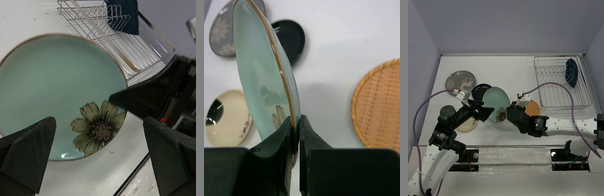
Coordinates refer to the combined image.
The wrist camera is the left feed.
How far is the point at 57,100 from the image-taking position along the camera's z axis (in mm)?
240

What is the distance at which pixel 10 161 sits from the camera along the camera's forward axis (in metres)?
0.082

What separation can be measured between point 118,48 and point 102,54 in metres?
0.459

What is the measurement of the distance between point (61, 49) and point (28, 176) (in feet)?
0.525

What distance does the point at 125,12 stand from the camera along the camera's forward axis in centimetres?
65.6

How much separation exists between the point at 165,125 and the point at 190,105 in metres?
0.113

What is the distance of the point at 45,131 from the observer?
12.7 centimetres

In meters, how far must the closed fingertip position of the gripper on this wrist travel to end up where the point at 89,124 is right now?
0.121

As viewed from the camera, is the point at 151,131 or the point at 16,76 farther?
the point at 16,76

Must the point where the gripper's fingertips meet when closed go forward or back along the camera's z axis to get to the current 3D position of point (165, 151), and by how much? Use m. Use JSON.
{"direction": "back", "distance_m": 0.054}

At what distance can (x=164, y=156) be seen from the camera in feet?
0.319

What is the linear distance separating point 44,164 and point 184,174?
9.9 centimetres

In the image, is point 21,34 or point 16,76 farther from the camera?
point 21,34

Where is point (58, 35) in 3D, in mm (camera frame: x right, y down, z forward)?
(-50, -79, 203)

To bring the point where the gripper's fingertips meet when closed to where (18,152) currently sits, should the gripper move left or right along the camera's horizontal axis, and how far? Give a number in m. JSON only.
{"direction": "left", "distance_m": 0.045}

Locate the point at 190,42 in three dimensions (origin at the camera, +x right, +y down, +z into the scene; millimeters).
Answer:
(419, -252, 705)

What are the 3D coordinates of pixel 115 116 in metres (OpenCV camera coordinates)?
(0.029, 0.031, 0.269)

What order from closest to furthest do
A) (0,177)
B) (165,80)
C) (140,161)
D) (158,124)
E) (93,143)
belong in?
(0,177) → (158,124) → (165,80) → (93,143) → (140,161)

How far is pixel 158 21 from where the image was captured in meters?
0.764

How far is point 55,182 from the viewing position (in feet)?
1.041

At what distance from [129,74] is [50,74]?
41.5cm

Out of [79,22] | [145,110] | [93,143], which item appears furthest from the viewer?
[79,22]

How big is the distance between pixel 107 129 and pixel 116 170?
6.58 inches

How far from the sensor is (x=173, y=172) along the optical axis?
83 millimetres

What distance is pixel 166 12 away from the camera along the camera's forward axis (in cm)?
72.7

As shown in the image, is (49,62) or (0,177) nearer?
(0,177)

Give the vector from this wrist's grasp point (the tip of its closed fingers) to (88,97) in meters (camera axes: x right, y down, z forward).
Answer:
(-0.016, -0.019, 0.103)
